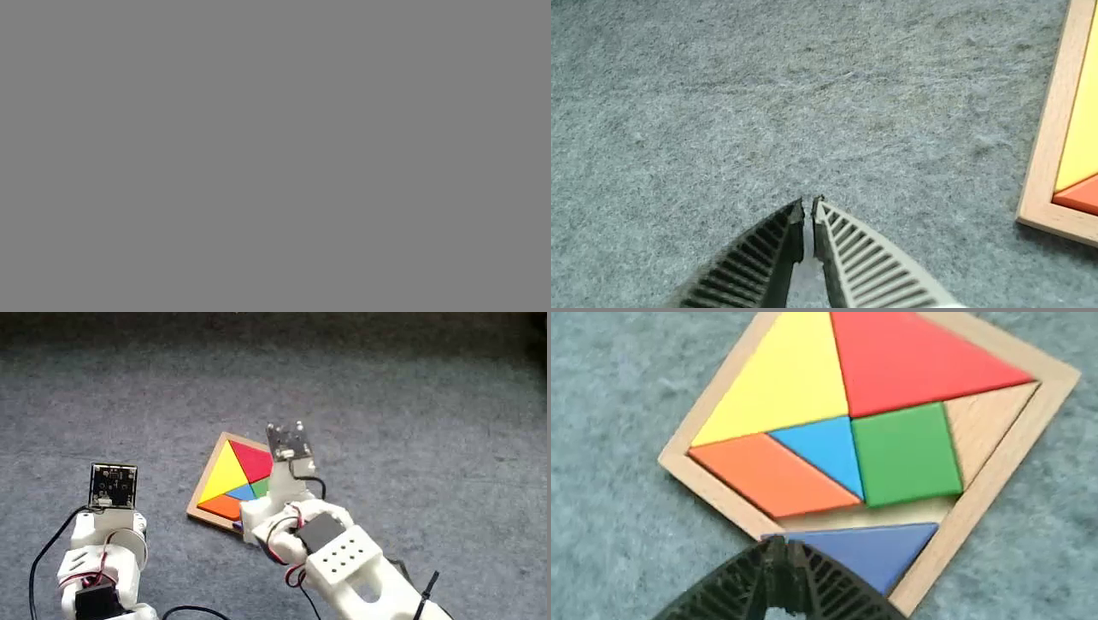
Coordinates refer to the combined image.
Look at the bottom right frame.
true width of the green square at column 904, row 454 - 0.035 meters
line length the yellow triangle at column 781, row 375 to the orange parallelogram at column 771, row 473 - 0.041 meters
